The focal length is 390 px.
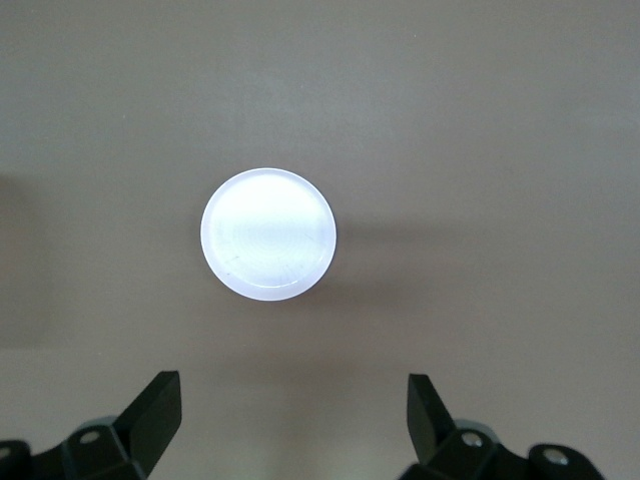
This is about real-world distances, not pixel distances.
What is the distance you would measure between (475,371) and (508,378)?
0.053m

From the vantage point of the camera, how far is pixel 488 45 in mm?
499

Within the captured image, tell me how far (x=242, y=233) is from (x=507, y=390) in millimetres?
464

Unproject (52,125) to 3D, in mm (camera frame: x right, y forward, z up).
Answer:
(-357, 516, 153)

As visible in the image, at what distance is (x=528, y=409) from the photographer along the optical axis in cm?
59.4

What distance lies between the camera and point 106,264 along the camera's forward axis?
55.2cm

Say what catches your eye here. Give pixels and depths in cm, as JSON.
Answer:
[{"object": "pink plate", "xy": [269, 231], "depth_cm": 54.1}]

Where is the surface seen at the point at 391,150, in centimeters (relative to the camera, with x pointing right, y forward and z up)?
(9.6, 52.4, 12.1)

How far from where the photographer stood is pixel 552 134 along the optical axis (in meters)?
0.521

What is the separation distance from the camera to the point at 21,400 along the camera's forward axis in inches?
23.27

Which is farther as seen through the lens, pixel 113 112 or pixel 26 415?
pixel 26 415

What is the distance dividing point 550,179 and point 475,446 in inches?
20.94

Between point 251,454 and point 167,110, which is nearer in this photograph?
point 167,110

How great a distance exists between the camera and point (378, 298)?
22.16 inches

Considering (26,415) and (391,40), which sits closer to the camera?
(391,40)

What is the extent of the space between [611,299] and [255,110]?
1.895 ft

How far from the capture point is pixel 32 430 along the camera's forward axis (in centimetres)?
60.1

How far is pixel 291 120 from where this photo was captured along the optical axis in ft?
1.694
